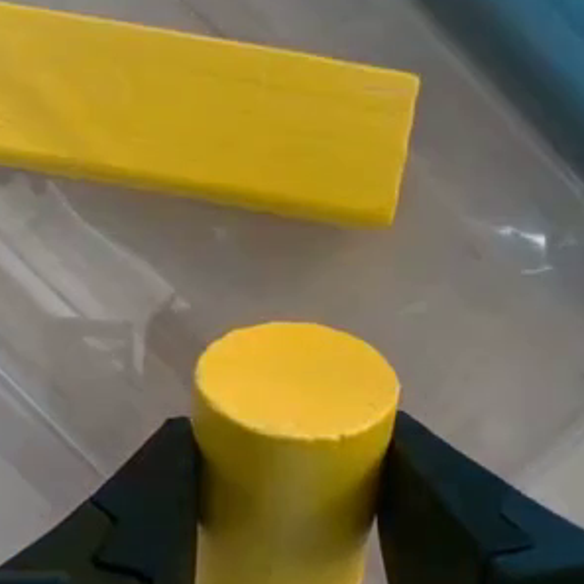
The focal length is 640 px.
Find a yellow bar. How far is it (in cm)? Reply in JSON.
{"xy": [175, 113], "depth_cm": 12.0}
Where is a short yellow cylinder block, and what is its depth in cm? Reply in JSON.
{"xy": [295, 404], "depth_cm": 8.6}
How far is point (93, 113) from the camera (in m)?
0.121
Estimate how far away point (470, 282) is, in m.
0.145
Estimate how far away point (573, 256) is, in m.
0.144
